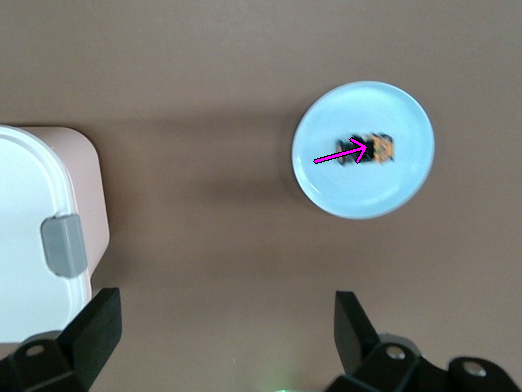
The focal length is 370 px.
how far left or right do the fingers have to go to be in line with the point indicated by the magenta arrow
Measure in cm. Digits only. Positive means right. 15.4
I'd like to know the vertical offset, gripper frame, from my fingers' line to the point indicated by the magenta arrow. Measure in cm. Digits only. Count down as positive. -4.9
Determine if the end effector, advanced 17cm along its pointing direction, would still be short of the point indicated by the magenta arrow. Yep
